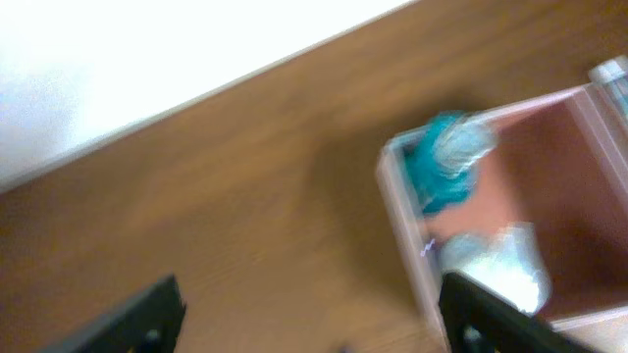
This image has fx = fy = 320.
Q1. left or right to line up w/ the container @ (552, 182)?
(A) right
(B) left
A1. A

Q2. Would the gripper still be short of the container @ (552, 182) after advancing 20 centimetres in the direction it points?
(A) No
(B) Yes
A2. B

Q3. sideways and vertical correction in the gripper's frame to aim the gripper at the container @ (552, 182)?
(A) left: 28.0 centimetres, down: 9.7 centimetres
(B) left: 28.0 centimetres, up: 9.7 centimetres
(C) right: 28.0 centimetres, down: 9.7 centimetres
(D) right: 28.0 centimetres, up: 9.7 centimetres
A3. C

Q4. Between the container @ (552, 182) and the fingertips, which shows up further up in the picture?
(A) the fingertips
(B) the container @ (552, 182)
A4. B

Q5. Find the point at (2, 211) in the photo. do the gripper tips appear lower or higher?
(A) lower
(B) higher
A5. A

